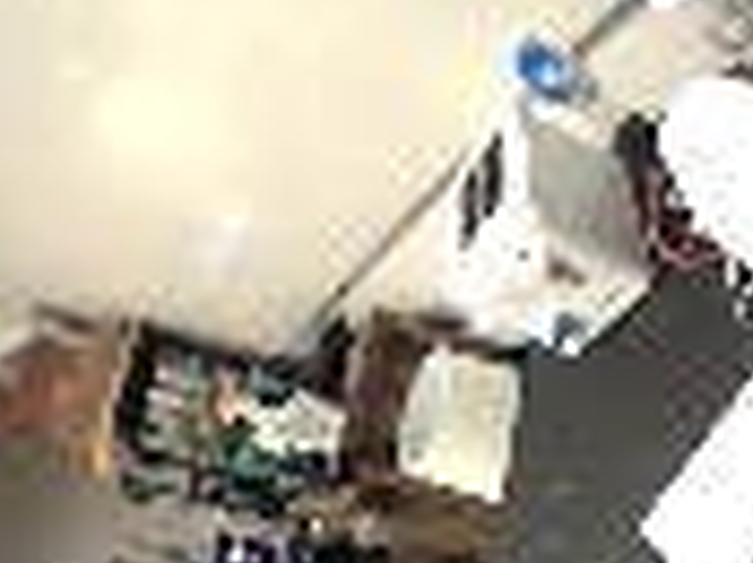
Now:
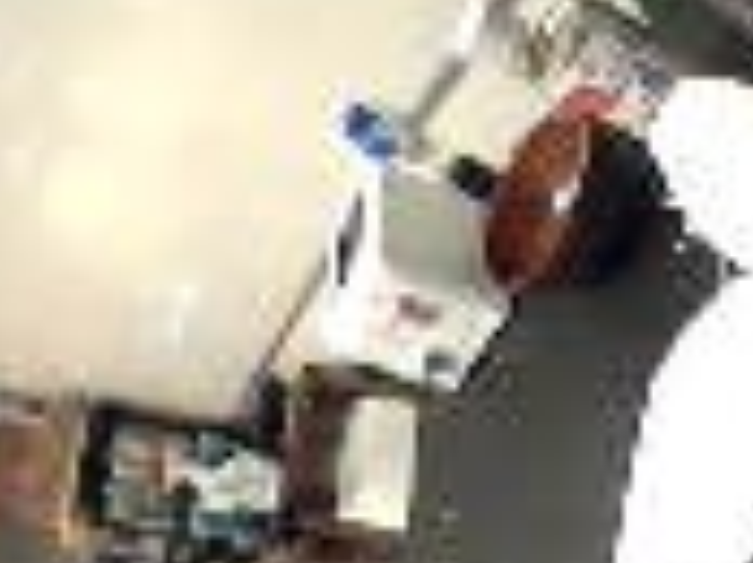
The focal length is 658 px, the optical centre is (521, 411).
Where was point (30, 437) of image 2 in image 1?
[71, 356]
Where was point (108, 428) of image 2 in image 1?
[151, 353]
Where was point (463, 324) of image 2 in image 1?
[605, 291]
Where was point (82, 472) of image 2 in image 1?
[122, 395]
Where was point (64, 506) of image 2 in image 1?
[102, 429]
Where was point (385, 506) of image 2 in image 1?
[469, 467]
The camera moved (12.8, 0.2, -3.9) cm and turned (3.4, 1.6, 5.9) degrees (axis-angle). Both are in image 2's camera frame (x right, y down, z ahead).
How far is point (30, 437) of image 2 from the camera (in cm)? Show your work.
Same point in image 1: (71, 356)
Lens distortion: too large to triangulate
Depth by eye ≈ 205.2 cm
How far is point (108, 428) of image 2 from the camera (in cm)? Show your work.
Same point in image 1: (151, 353)
Lens distortion: too large to triangulate
Depth by eye ≈ 219.5 cm
